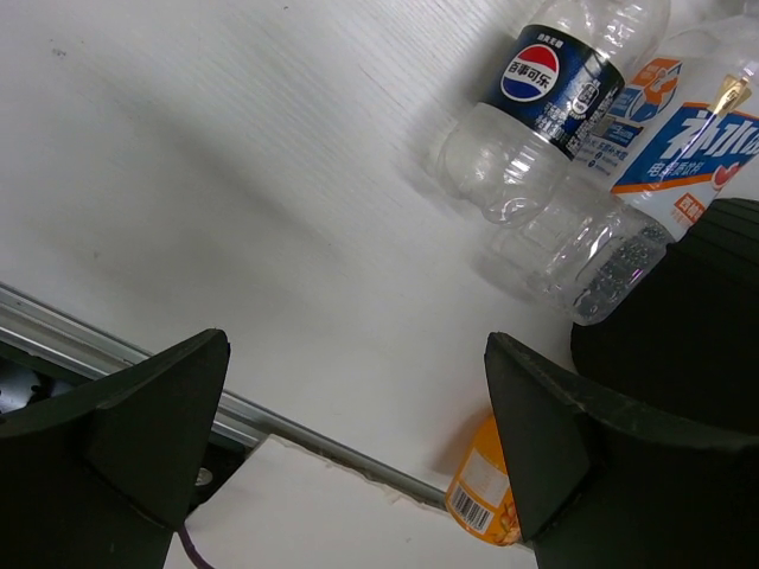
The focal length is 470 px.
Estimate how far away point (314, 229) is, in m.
0.279
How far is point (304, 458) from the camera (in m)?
0.368
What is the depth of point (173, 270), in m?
0.278
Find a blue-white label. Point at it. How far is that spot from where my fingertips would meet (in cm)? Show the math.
Where the fingertips would meet: pixel (353, 341), depth ≈ 14.9 cm
Blue-white label: pixel (557, 85), depth ≈ 20.6 cm
Forward = object depth - fingertip depth = 20.6 - 14.9 = 5.7 cm
Right of the fingertips ≈ 8.9 cm
Down from the fingertips ≈ -10.7 cm
Total distance = √(forward² + right² + down²) = √(5.7² + 8.9² + (-10.7)²) = 15.0 cm
